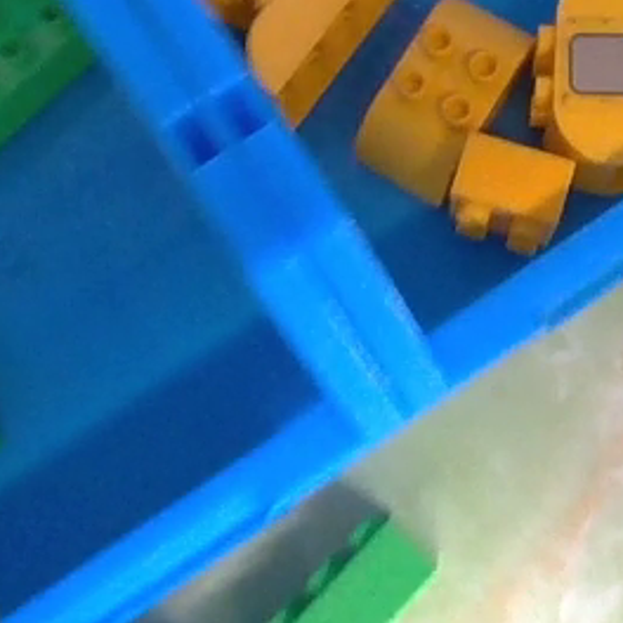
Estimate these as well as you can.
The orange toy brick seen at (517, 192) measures 1.2in across.
